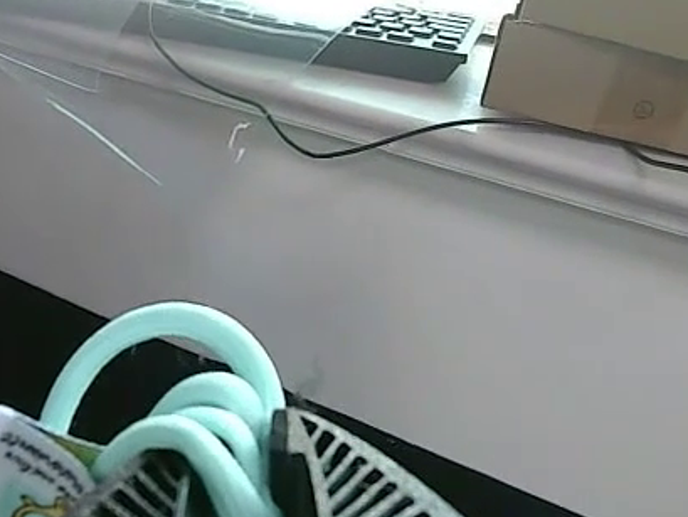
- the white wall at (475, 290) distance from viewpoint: 487 millimetres
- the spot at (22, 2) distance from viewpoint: 513 millimetres
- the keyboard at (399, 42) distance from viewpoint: 467 millimetres
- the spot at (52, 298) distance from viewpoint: 700 millimetres
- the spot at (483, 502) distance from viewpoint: 532 millimetres
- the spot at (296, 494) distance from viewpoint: 117 millimetres
